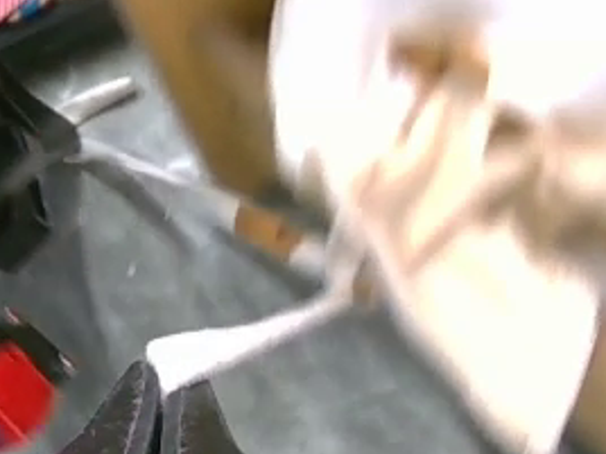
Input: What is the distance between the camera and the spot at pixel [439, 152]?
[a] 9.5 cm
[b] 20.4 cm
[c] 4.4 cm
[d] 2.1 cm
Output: b
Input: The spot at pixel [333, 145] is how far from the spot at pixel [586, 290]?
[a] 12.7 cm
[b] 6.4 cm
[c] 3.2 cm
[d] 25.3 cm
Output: b
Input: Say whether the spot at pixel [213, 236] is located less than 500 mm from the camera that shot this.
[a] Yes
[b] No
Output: a
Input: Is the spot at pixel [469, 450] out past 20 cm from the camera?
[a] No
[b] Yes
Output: b
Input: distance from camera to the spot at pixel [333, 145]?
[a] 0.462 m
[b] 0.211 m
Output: b
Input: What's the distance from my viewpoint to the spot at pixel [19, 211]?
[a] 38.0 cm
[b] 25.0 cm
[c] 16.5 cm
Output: b
